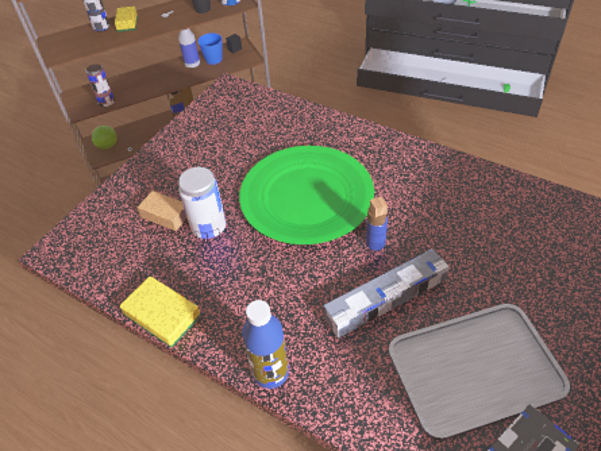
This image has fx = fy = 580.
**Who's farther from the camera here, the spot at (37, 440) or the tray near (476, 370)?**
The spot at (37, 440).

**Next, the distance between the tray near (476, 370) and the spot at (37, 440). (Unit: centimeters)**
128.5 centimetres.

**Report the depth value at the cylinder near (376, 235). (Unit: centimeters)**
97.8 centimetres.

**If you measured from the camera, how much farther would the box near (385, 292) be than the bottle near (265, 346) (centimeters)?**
14.4 centimetres.

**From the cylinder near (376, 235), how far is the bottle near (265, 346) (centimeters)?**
30.9 centimetres.

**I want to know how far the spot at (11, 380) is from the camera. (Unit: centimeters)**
171.8 centimetres.

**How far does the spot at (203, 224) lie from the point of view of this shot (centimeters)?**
101.0 centimetres.

